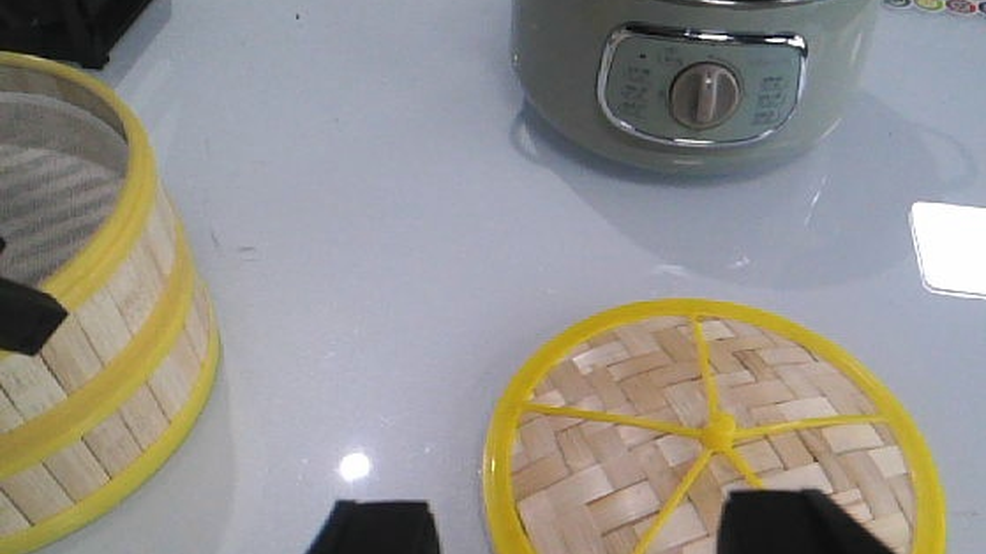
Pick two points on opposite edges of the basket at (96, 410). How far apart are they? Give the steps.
Actual span ~ 19.4 cm
Opposite edges: (109, 90), (109, 509)
Span in pixels = 509 - 90 = 419 px
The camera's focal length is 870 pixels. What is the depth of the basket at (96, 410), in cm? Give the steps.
Distance = focal length * actual span / span in pixels = 870 * 19.4 / 419 = 40.3 cm
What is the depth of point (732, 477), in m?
0.39
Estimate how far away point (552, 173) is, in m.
0.58
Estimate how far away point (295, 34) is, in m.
0.67
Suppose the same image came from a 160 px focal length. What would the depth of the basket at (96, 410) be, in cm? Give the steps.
Distance = focal length * actual span / span in pixels = 160 * 19.4 / 419 = 7.4 cm
